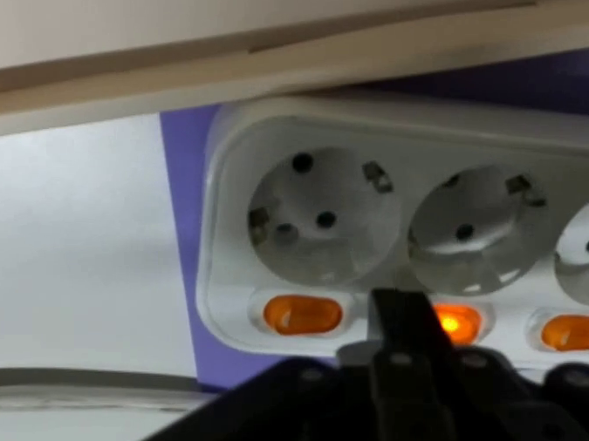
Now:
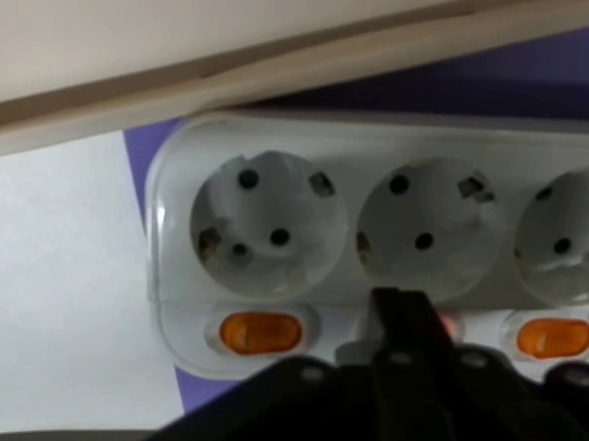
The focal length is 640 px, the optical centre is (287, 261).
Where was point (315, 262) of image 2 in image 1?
[361, 252]
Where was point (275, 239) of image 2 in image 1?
[321, 221]
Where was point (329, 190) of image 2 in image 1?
[385, 184]
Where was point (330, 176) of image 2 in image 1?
[386, 170]
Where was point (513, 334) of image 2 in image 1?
[538, 328]
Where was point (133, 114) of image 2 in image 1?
[193, 93]
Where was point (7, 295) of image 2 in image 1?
[35, 250]
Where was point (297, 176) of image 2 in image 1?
[352, 163]
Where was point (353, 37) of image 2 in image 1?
[417, 18]
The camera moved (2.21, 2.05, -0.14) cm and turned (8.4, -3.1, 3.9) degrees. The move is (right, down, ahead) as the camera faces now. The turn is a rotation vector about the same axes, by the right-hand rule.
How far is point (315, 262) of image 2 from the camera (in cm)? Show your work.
In image 1: (361, 252)
Lens distortion: small
Corrected for the turn = (361, 252) rotated by (-8.4, 3.1, -3.9) degrees = (400, 340)
Disparity in x = 400 - 315 = 85 px
Pixels from centre = 400 - 287 = 113 px
Depth = (focal length * move right - pixels from centre * move ahead) / disparity = (640 * 2.21 - 113 * (-0.14)) / 85 = (1414.4 - (-15.82)) / 85 = 1430.22 / 85 = 16.8 cm
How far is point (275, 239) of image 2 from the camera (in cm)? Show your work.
In image 1: (321, 221)
Lens distortion: small
Corrected for the turn = (321, 221) rotated by (-8.4, 3.1, -3.9) degrees = (356, 312)
Disparity in x = 356 - 275 = 81 px
Pixels from centre = 356 - 287 = 69 px
Depth = (focal length * move right - pixels from centre * move ahead) / disparity = (640 * 2.21 - 69 * (-0.14)) / 81 = (1414.4 - (-9.66)) / 81 = 1424.06 / 81 = 17.6 cm
